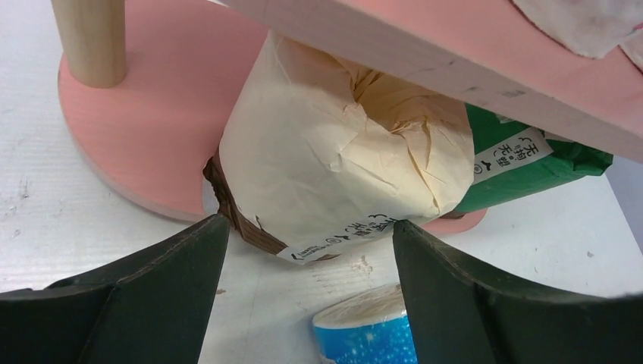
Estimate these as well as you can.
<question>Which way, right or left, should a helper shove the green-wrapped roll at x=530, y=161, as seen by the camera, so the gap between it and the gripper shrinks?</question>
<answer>left</answer>
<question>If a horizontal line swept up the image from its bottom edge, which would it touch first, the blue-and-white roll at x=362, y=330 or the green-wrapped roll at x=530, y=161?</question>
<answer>the blue-and-white roll</answer>
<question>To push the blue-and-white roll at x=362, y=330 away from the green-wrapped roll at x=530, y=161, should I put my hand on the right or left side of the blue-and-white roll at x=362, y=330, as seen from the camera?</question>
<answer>right</answer>
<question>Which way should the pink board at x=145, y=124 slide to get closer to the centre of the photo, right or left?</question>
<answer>right</answer>
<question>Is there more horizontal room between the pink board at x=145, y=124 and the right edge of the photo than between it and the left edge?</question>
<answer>yes</answer>
